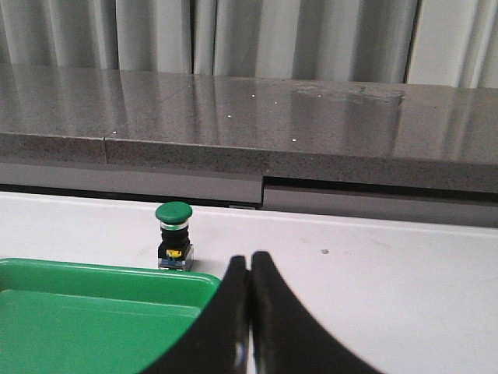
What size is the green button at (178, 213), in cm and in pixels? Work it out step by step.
True size ≈ 3.6 cm
Opposite edges: (156, 213), (191, 213)
Size in pixels = 191 − 156 = 35 px
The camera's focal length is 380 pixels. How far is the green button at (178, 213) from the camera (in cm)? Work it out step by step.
Depth = focal length × true size / size in pixels = 380 × 3.6 / 35 = 39.1 cm
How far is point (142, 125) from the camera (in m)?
0.602
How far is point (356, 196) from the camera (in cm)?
54.5
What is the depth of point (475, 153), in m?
0.523
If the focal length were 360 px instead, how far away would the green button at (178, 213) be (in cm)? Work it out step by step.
Depth = focal length × true size / size in pixels = 360 × 3.6 / 35 = 37.0 cm
